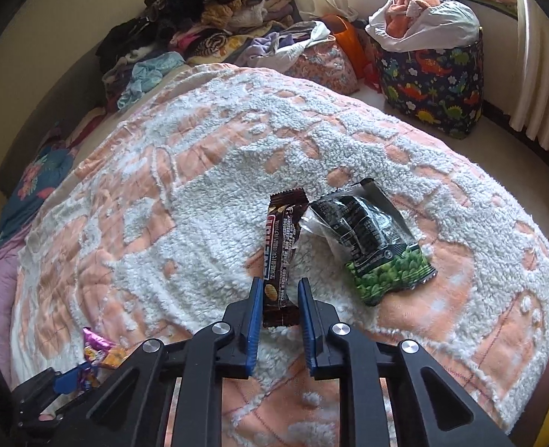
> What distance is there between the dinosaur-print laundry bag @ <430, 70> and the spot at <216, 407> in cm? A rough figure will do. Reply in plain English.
It's about 99 cm.
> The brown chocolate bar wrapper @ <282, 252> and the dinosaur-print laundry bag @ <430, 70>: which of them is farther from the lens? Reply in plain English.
the dinosaur-print laundry bag
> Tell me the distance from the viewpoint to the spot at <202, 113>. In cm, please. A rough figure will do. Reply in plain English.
I'd estimate 28 cm.
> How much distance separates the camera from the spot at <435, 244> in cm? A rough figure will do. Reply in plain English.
That's 11 cm.
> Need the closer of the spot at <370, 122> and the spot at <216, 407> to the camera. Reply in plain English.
The spot at <216, 407> is the nearer one.
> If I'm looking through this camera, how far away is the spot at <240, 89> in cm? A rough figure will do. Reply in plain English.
Roughly 30 cm.
